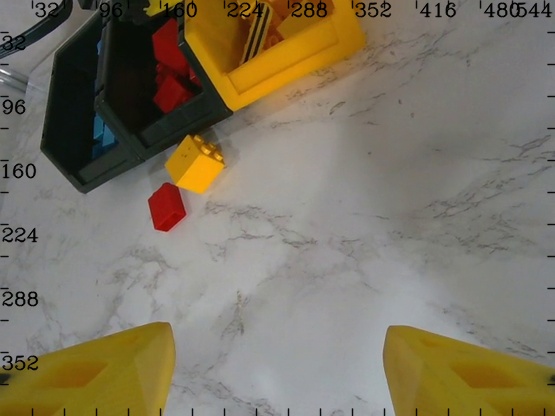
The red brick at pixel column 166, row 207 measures 3.6 centimeters across.
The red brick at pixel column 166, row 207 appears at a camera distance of 33.2 centimeters.
